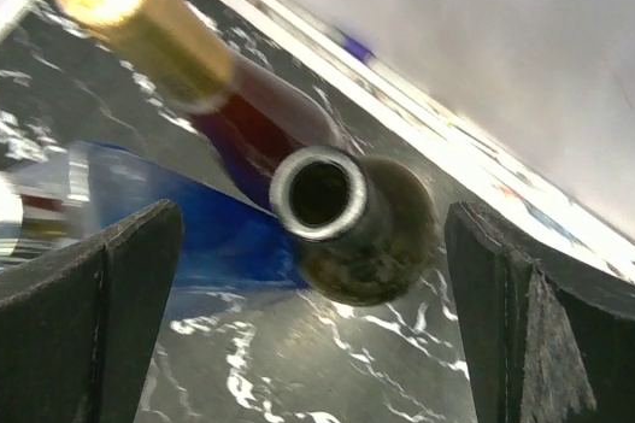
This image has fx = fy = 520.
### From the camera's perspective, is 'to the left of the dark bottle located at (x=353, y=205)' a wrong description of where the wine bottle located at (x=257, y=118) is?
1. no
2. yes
1

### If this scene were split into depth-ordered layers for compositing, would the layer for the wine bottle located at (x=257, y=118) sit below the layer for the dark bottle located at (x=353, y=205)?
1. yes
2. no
1

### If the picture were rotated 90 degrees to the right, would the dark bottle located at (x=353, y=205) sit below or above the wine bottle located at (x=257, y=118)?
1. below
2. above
1

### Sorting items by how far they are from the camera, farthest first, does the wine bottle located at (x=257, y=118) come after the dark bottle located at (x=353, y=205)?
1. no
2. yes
1

